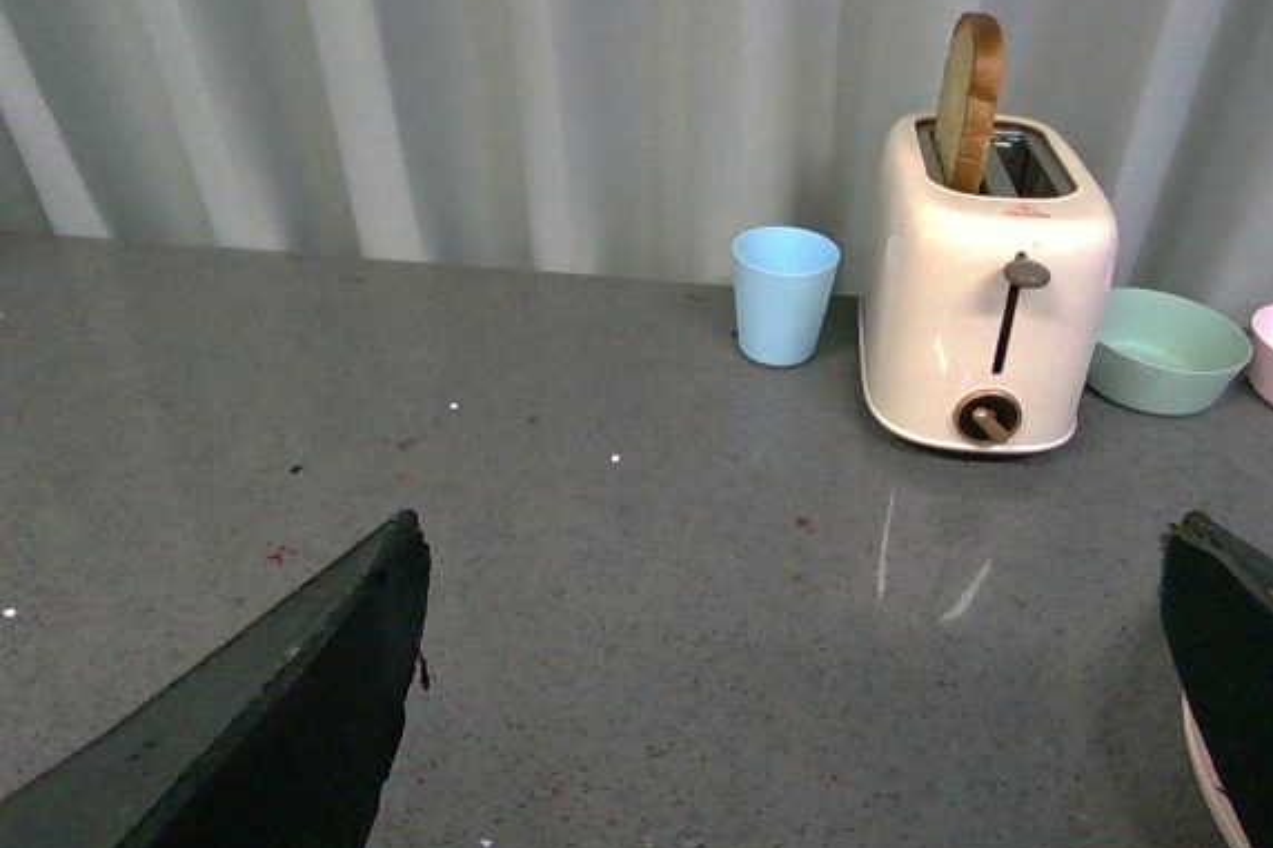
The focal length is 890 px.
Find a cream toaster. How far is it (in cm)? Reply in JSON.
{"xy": [991, 279], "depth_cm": 48.8}
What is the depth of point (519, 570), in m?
0.47
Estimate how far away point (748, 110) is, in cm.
67.3
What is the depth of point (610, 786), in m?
0.37
